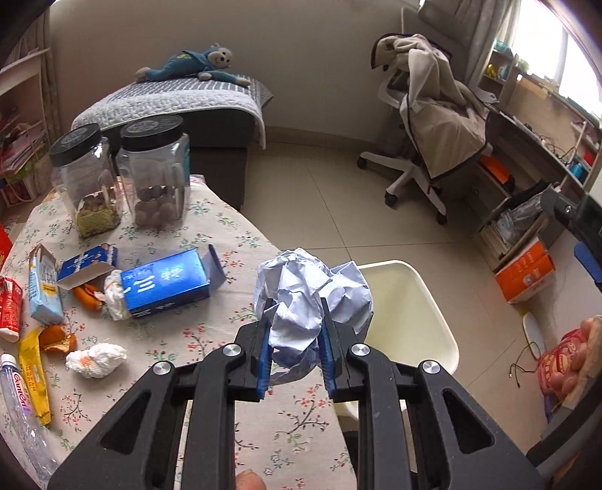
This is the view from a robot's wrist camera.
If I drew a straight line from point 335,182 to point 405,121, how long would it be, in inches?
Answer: approximately 17.1 inches
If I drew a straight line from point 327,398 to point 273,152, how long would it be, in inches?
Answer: approximately 42.9 inches
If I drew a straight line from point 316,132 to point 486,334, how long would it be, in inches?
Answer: approximately 51.2 inches
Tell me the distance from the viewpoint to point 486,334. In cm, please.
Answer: approximately 64.2 centimeters
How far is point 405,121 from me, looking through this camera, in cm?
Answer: approximately 66.0 centimeters
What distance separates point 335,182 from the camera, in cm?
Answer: approximately 101.3 centimeters
